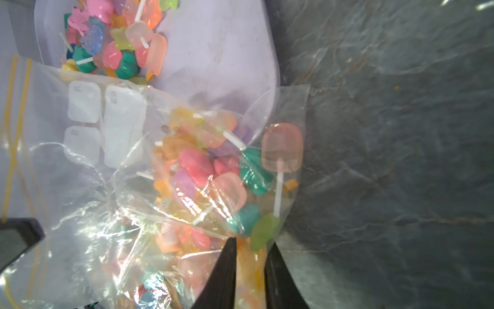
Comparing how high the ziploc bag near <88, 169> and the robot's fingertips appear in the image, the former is higher.
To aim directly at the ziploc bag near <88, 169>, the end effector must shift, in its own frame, up.
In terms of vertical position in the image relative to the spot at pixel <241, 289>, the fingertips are further up.
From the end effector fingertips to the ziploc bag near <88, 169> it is 12.4 centimeters.
